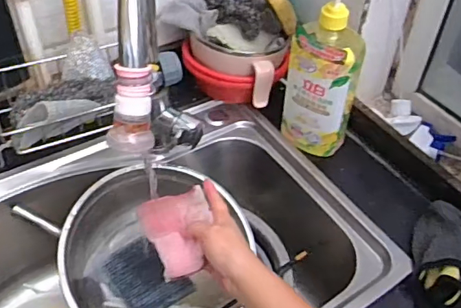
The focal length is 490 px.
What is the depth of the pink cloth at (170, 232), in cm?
57.9
